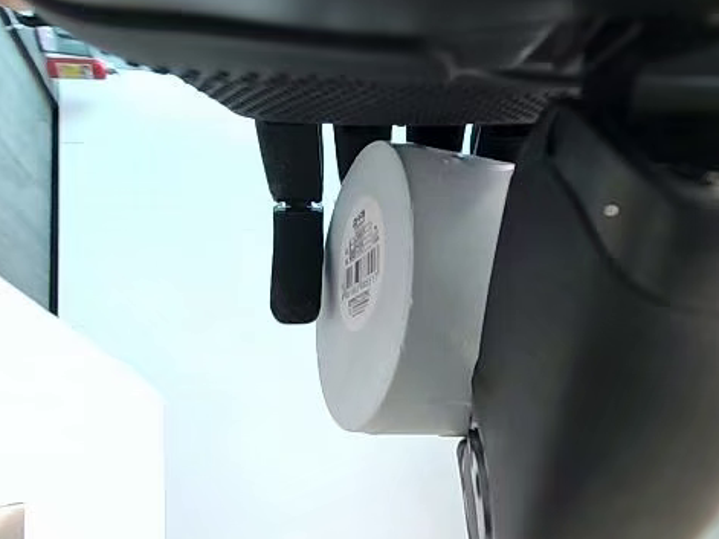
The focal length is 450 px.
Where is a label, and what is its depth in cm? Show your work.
Pixel: (362, 252)
Opposite edges: (359, 329), (364, 198)
Size in the image = sqrt((364 - 359)^2 + (329 - 198)^2) = 131 px
Actual size ≈ 3.0 cm
Distance = focal length * actual size / size in the image = 450 * 3.0 / 131 = 10.3 cm
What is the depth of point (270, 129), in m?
0.120
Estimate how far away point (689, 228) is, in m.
0.039
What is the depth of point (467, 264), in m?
0.079
